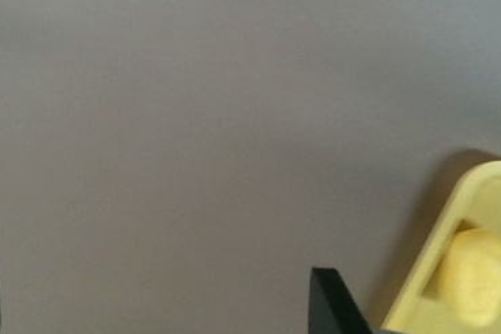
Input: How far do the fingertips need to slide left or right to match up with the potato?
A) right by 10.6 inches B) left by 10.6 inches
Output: A)
